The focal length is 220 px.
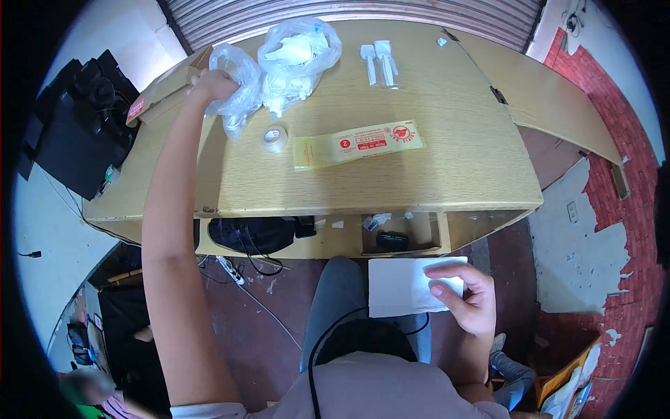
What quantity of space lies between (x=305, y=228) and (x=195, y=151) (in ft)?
1.813

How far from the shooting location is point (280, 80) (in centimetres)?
31.1

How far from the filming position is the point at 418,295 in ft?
0.799

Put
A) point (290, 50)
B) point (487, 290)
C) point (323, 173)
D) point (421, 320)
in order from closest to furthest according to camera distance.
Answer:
point (487, 290) → point (323, 173) → point (290, 50) → point (421, 320)

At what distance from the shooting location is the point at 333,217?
2.613ft

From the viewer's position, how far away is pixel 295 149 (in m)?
0.308

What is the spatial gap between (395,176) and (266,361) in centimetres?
120.2

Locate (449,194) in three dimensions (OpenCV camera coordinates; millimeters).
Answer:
(149, -28, 278)

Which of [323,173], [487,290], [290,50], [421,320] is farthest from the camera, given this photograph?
[421,320]

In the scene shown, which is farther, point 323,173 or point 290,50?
point 290,50

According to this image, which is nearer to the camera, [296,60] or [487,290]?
[487,290]

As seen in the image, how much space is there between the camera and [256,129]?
1.132 ft

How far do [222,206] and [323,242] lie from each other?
1.559ft

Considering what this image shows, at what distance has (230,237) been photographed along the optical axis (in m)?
0.657

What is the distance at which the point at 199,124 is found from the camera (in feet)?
0.769

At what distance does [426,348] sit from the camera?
1.568 feet

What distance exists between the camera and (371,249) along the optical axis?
70.5 centimetres

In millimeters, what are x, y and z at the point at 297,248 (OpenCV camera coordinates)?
(-166, 119, 748)

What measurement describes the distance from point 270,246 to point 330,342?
0.397 metres

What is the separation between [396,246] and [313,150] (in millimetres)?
504

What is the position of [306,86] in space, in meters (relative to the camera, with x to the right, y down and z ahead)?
(-0.069, -0.233, 0.336)

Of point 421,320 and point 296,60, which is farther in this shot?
point 421,320

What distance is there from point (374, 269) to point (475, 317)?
0.147 meters
